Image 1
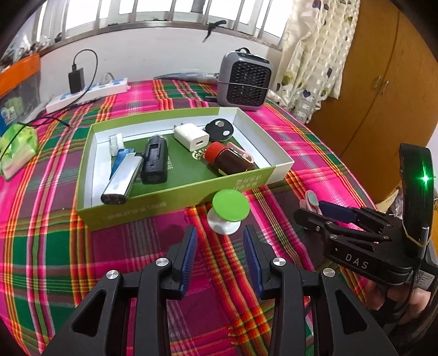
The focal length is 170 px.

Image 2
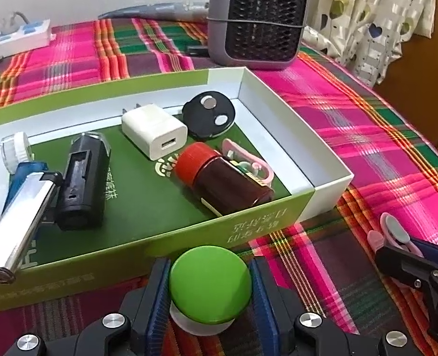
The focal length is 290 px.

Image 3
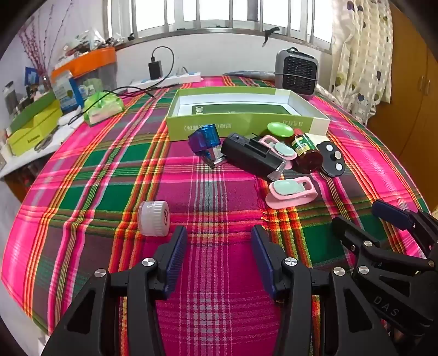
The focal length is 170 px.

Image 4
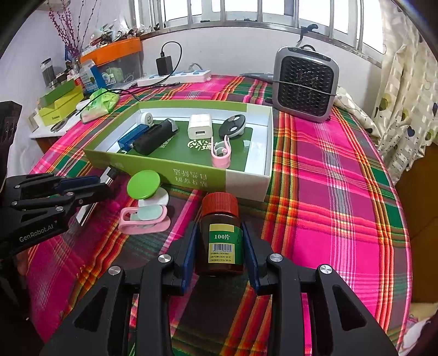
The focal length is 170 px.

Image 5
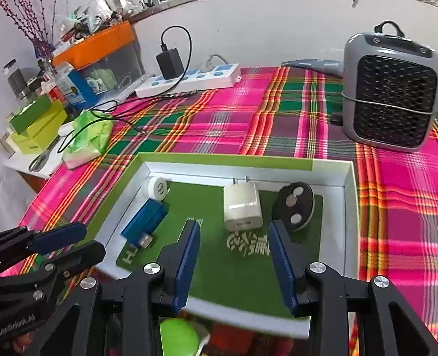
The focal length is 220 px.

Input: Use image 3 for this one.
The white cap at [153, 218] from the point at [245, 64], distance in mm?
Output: Around 775 mm
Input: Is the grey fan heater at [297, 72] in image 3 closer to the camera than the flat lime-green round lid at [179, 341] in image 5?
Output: No
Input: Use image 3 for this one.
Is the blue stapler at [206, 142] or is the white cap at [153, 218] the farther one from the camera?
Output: The blue stapler
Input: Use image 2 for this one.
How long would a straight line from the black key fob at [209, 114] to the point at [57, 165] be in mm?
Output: Around 119 mm
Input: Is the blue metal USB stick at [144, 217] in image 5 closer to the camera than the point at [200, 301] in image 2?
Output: No
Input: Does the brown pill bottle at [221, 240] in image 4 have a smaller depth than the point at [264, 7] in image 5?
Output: Yes
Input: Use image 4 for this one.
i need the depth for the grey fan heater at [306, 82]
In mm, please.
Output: Around 214 mm
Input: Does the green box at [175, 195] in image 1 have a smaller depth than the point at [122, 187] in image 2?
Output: Yes
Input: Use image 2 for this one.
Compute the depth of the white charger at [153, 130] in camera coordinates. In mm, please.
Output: Around 190 mm
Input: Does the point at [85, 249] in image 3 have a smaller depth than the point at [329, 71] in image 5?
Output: Yes
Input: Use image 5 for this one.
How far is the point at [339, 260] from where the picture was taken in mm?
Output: Around 148 mm
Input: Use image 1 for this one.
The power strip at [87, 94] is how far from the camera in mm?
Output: Around 283 mm
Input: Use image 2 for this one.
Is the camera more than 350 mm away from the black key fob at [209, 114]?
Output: No
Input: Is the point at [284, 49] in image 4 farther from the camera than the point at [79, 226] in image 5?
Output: Yes
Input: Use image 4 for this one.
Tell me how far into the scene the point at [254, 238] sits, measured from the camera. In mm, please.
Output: Around 95 mm
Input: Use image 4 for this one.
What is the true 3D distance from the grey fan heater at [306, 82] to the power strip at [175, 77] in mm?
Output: Around 382 mm
